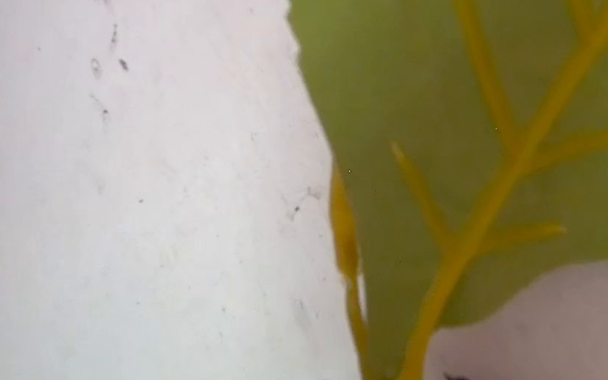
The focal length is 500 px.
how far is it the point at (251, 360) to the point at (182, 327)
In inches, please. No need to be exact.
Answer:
1 inch
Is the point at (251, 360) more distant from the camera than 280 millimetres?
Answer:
no
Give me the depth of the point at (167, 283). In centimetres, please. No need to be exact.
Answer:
16 centimetres
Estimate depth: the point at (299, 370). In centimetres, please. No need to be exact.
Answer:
13 centimetres
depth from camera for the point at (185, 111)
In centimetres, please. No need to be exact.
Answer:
15 centimetres
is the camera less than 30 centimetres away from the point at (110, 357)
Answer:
yes
